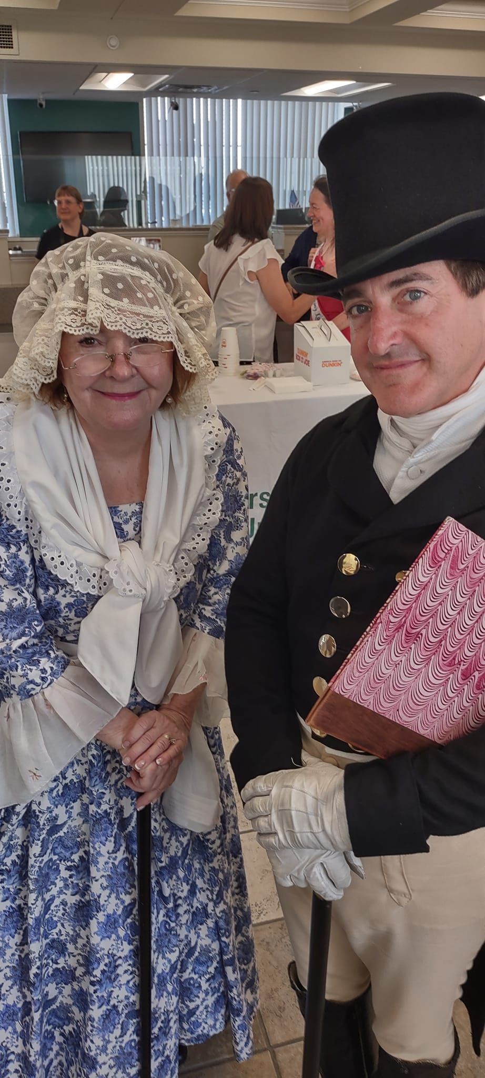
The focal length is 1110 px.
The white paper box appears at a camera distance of 4.2 m.
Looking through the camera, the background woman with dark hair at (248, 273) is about 4.9 m away.
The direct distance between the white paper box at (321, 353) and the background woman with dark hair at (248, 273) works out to 0.9 m.
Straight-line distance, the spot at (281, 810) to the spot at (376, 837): 0.2 m.
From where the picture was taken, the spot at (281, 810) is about 2.2 m away.
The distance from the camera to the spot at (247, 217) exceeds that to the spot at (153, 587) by 2.3 m.
